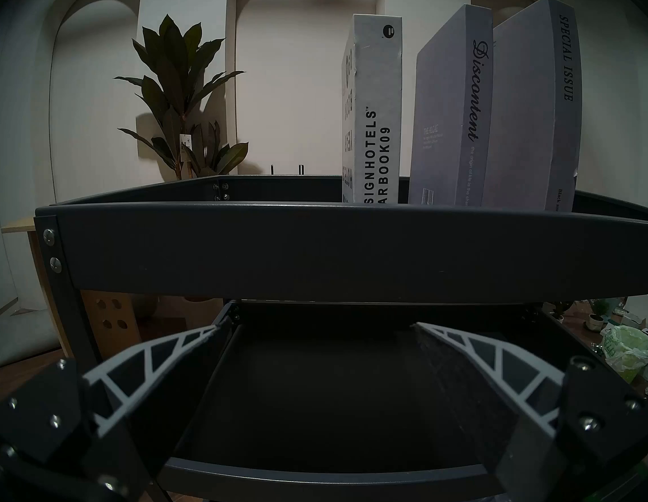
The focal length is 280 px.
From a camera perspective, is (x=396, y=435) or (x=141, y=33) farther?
(x=141, y=33)

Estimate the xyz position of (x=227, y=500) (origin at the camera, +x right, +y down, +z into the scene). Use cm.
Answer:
(-9.9, 25.5, 23.8)

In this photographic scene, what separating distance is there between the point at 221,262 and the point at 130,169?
1826 millimetres

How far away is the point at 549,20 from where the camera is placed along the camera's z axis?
0.199m

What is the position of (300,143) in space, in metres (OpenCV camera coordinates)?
(-0.136, -0.625, 1.572)

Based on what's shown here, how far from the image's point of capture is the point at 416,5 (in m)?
1.212

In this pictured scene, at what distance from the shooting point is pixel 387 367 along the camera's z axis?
1.559 ft

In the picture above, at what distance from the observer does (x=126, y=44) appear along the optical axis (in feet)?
4.286

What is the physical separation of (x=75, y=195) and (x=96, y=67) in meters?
0.814

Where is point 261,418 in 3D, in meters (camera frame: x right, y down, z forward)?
(-0.091, 0.244, 0.383)

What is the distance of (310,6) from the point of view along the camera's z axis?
134.5 cm

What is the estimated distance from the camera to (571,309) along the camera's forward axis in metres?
1.639

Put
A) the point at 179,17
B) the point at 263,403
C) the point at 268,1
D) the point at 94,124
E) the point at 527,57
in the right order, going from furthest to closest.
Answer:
the point at 94,124, the point at 268,1, the point at 179,17, the point at 263,403, the point at 527,57

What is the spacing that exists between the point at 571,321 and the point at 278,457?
2.038 meters

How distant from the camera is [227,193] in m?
0.493

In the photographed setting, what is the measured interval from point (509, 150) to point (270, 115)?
4.829 feet

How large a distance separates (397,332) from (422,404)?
0.173 metres

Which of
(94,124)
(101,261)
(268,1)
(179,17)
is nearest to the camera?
(101,261)

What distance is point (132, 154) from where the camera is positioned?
1.503 metres

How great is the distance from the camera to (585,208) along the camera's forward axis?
0.398 m

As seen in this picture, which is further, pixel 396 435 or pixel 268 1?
pixel 268 1

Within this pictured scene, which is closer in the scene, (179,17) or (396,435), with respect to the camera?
(396,435)

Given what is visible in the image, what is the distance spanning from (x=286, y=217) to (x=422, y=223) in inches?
2.94
